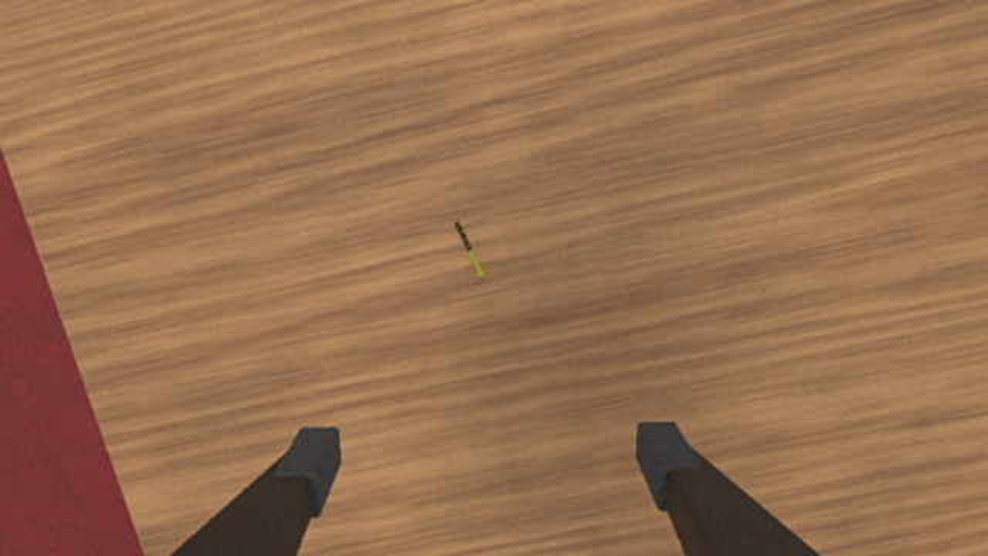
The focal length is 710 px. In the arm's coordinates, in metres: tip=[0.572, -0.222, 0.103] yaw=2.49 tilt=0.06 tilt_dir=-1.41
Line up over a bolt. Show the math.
Bolt: pixel (470, 250)
Where the gripper would land: (504, 277)
Error right in the image ≈ -0.015 m
Error up in the image ≈ 0.013 m
Image right, in the arm's axes = (cos(yaw), sin(yaw)) = (cos(2.49), sin(2.49)) = (-0.795, 0.606)
Image up, in the arm's axes = (-sin(yaw), cos(yaw)) = (-0.606, -0.795)
Move = error right × image right + error up × image up = -0.015 × (-0.795, 0.606) + 0.013 × (-0.606, -0.795) = (0.004, -0.019) m
Target = tip + move = (0.572, -0.222) + (0.004, -0.019) = (0.576, -0.241) m
Distance to move = √(0.004² + (-0.019)²) = 0.019 m
Lined up to begin with (within 0.02 m)? 0.019 < 0.02, so yes
